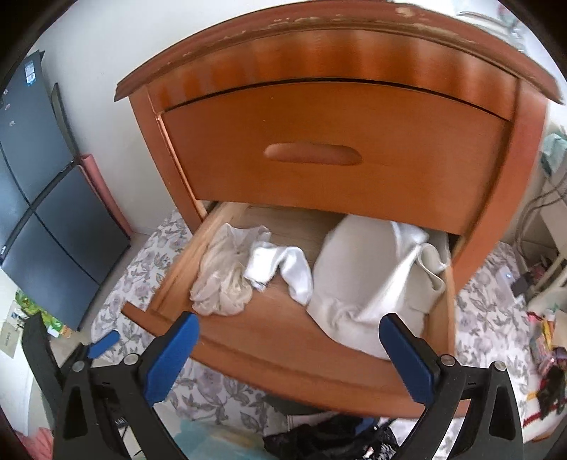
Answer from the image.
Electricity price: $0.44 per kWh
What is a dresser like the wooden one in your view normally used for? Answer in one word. Storage
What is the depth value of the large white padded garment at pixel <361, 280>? 26.6 centimeters
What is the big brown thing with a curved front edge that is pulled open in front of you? A wooden drawer
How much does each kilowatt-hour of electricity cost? Electricity costs $0.44 per kilowatt-hour.
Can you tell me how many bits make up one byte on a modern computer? Eight bits
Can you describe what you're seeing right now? A wooden dresser stands on a floral-patterned floor with a drawer pulled open, showing a few pale cloth items inside, and black gripper fingers are visible at the edges.
